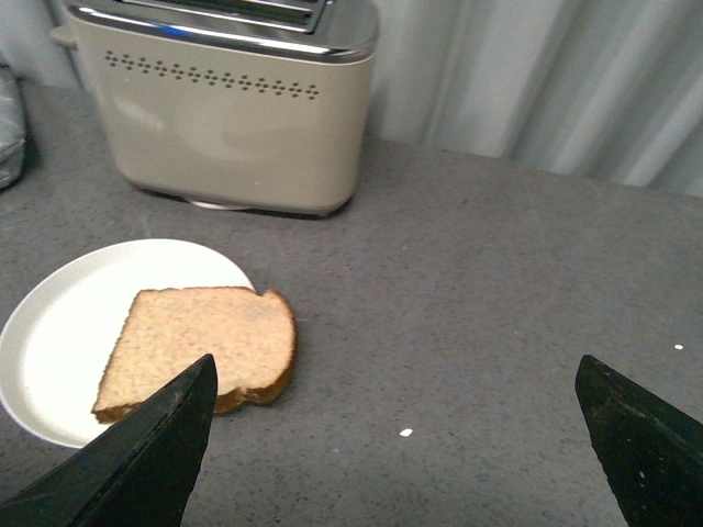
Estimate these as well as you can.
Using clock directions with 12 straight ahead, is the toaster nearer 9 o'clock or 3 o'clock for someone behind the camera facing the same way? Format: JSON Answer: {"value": "9 o'clock"}
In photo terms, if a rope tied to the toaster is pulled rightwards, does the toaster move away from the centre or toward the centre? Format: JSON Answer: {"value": "toward the centre"}
